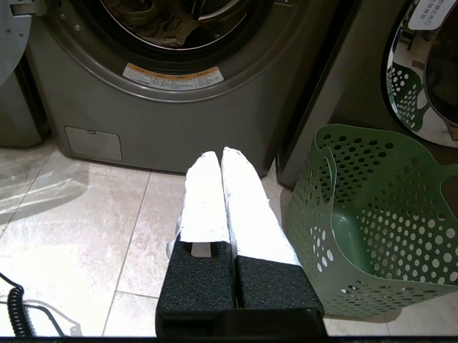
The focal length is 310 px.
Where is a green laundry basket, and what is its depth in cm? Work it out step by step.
Pixel: (391, 253)
Endpoints: (379, 313), (399, 133)
Size in the image = √((399 − 379)² + (313 − 133)²) = 181 px
True size ≈ 42.2 cm
Distance = focal length × true size / size in the image = 310 × 42.2 / 181 = 72.3 cm
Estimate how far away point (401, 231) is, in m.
0.754
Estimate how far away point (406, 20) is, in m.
0.567
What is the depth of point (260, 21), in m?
0.662
